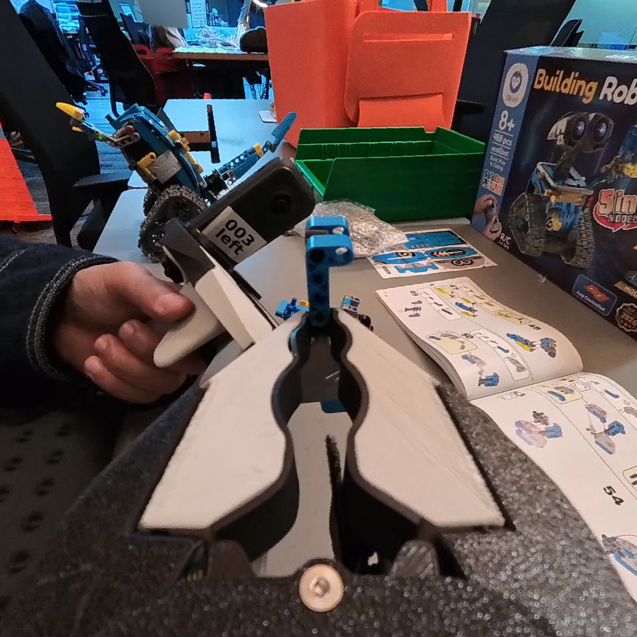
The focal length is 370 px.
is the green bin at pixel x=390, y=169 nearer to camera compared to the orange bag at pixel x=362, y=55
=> Yes.
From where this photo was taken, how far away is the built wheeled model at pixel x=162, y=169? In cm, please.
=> Roughly 47.2 cm.
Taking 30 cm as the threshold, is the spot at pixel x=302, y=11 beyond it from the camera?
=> Yes.
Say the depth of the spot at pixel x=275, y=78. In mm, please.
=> Roughly 933 mm.
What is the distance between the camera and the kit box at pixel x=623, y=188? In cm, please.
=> Roughly 36.8 cm.
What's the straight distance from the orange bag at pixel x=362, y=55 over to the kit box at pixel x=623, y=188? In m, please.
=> Roughly 0.482 m.
